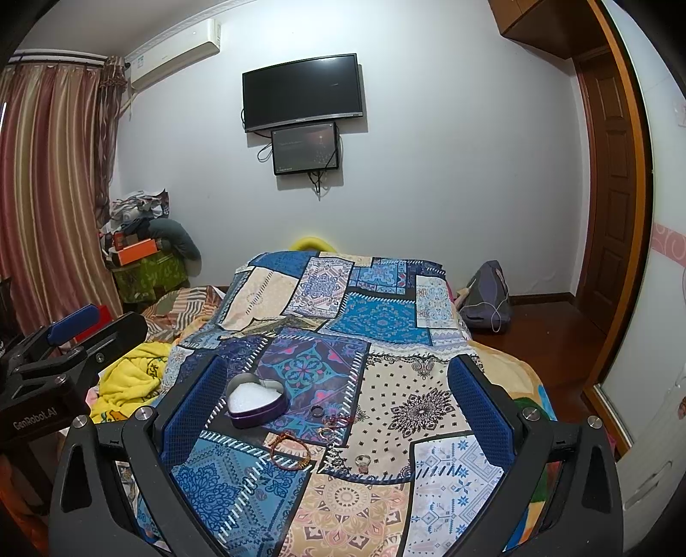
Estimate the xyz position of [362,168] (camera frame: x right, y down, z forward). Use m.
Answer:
(0.166, -0.676, 1.442)

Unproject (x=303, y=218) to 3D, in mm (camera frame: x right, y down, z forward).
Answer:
(-194, -403, 1604)

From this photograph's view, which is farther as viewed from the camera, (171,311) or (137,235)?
(137,235)

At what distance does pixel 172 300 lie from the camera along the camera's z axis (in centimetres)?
115.7

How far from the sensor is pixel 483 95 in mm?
1139

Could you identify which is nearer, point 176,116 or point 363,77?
point 363,77

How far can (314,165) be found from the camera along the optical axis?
1.398 m

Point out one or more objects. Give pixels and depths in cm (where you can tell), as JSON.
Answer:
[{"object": "pale stone", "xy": [362, 461], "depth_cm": 29.1}, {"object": "tin", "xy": [256, 402], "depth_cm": 35.8}, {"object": "dark ring", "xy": [316, 411]}, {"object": "bedspread", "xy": [377, 317], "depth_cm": 73.9}]

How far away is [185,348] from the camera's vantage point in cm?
56.7

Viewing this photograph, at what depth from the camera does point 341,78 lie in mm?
1179

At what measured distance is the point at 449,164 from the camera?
1361 millimetres

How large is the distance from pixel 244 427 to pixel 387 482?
21.4 centimetres

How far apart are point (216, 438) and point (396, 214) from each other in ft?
4.856

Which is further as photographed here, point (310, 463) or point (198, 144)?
point (198, 144)

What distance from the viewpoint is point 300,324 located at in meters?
0.627

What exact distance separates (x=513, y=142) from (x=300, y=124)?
1.345 m

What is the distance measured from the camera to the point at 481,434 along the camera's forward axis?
0.245 feet

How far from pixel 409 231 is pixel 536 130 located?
120.4 centimetres
